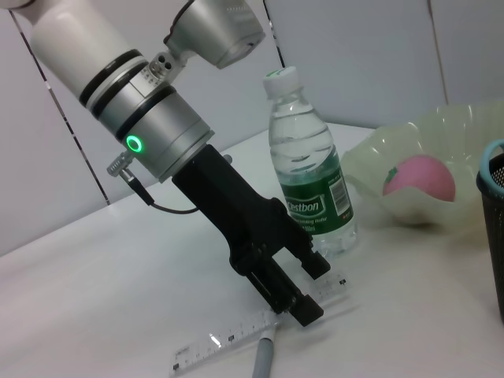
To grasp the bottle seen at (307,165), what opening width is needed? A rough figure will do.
To fit around the bottle seen at (307,165), the fingers should spread 6 cm.
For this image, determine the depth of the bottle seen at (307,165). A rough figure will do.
The z-distance from the camera to the bottle seen at (307,165) is 42 cm.
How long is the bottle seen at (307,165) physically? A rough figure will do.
The true length of the bottle seen at (307,165), not its pixel size, is 18 cm.
